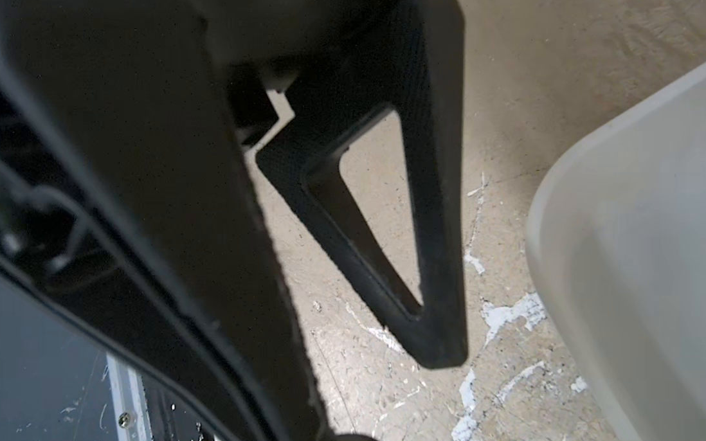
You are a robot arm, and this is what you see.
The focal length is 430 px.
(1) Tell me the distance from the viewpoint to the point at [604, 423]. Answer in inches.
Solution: About 7.9 inches
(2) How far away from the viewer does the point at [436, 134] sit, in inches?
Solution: About 3.7 inches
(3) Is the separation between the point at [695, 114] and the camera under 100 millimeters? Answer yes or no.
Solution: No
